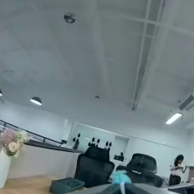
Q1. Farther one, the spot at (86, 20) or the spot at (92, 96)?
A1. the spot at (92, 96)

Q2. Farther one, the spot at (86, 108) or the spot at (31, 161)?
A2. the spot at (86, 108)

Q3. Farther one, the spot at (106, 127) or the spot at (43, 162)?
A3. the spot at (106, 127)

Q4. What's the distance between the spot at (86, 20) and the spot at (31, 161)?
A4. 9.7 feet

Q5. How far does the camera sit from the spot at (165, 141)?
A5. 14.9 feet

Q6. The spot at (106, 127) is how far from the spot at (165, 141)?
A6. 8.0 feet

